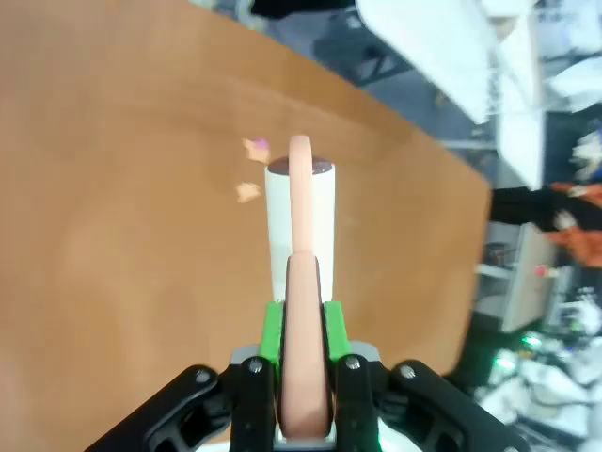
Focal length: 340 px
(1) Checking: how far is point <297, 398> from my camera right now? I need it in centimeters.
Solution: 10.2
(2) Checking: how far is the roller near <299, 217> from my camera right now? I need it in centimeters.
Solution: 16.1
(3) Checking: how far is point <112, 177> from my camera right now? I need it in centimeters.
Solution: 31.9
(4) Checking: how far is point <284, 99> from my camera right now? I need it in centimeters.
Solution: 43.9
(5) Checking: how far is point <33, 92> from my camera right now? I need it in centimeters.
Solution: 24.6
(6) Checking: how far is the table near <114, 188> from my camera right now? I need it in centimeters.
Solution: 32.2
